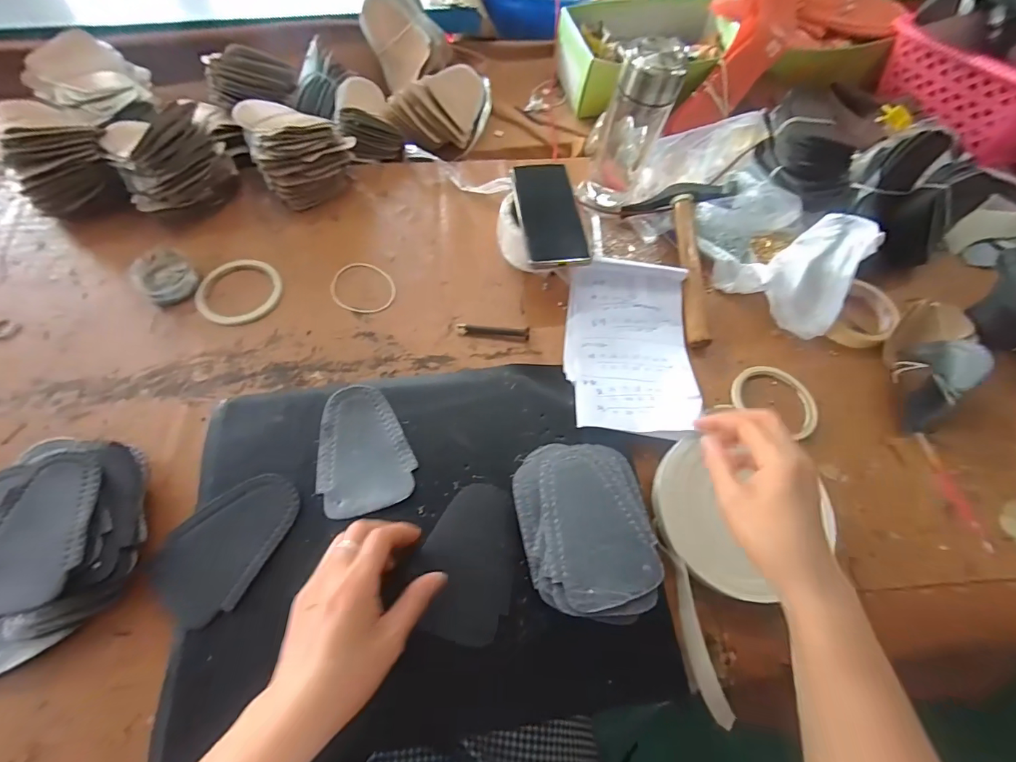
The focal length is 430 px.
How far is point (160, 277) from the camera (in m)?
0.502
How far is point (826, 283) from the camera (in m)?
0.463
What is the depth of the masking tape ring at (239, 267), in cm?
51.6
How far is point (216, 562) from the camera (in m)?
0.371
